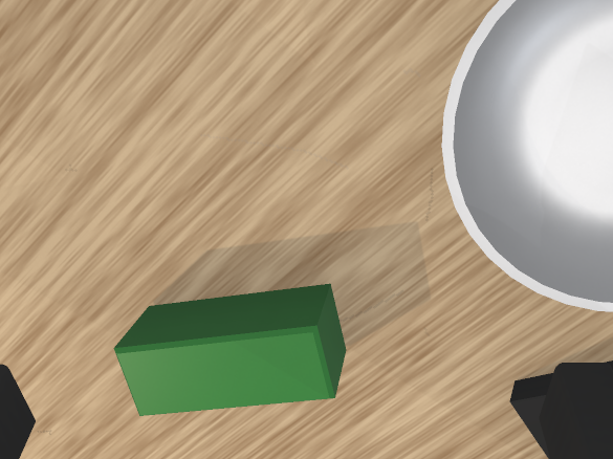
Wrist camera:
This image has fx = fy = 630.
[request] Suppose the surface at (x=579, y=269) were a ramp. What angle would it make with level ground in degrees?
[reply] about 48°
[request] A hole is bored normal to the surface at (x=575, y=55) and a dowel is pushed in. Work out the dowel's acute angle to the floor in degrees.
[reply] about 90°
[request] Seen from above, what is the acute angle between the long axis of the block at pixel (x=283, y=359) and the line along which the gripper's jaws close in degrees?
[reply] about 12°
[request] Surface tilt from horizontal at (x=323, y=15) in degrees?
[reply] about 0°
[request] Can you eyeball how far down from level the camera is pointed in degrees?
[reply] about 64°
